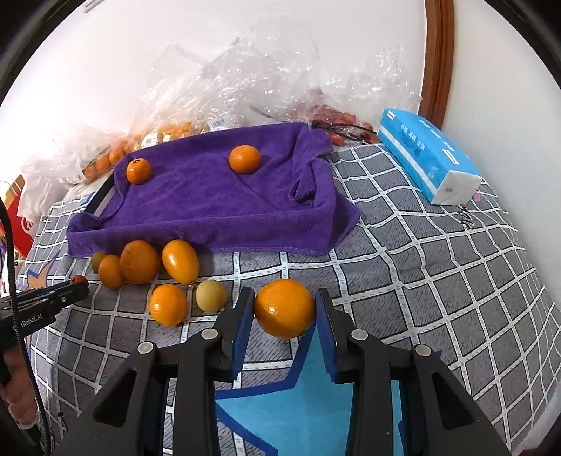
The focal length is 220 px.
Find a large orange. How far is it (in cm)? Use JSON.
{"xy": [283, 306], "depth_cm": 10.5}
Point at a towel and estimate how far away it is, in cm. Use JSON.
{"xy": [281, 205], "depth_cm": 22.3}
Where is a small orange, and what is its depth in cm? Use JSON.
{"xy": [244, 159], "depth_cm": 25.0}
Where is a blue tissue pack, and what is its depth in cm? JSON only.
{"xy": [439, 168], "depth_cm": 18.3}
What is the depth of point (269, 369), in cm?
12.8
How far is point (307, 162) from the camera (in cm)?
23.4
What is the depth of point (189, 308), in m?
0.160
